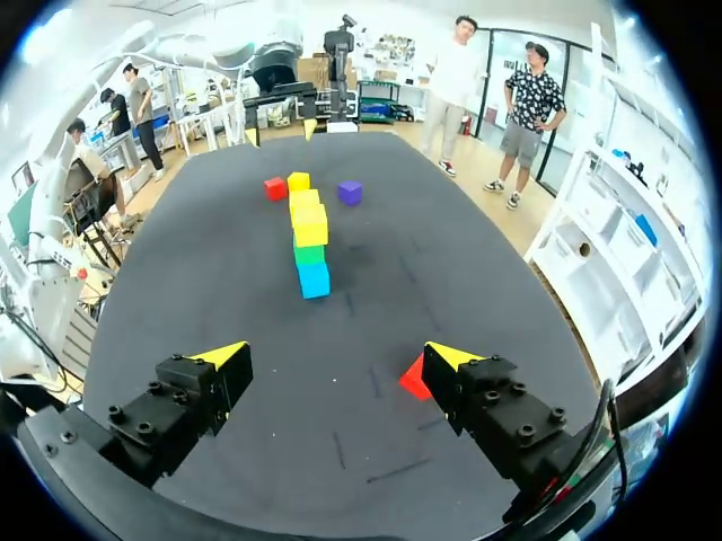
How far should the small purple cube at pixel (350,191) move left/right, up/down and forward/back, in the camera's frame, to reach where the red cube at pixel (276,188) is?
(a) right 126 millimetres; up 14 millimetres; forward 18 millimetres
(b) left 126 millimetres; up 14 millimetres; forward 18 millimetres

(b)

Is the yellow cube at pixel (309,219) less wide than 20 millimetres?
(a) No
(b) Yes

(a)

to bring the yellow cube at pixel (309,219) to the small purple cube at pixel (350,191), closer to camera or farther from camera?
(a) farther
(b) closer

(a)

